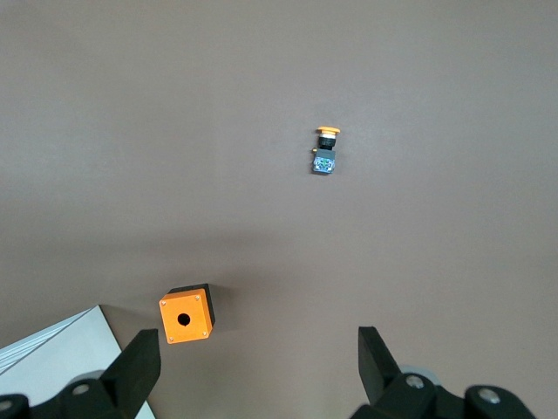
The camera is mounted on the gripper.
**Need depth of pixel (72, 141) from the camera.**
60.1 cm

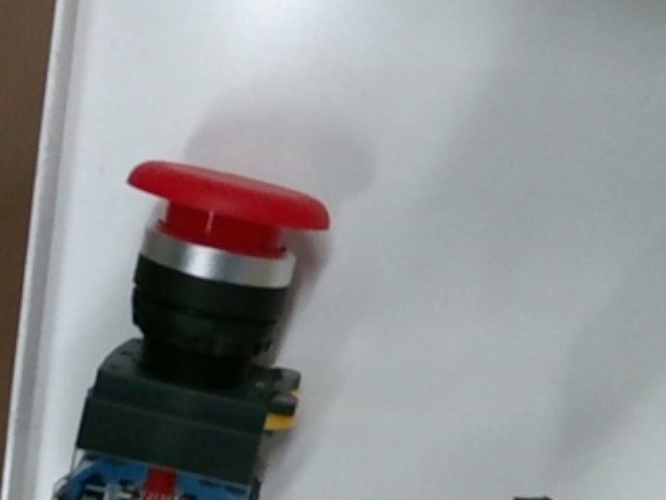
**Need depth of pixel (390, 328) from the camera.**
23.4 cm

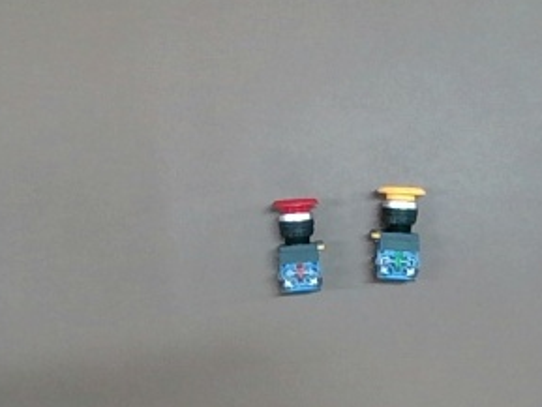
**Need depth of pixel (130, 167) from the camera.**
63.4 cm

